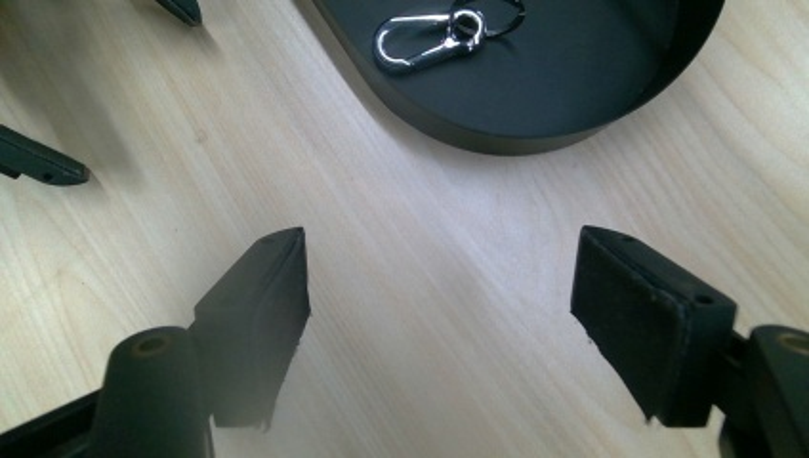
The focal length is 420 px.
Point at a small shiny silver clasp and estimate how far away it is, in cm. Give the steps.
Location: (464, 23)
Edges: (374, 48), (483, 32)
Size in the image = sqrt((483 - 374)^2 + (48 - 32)^2) = 110 px
Real size ≈ 4.8 cm
Depth = focal length * real size / size in the image = 420 * 4.8 / 110 = 18.3 cm
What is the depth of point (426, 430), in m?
0.173
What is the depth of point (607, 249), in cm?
8.5
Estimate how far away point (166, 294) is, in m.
0.176
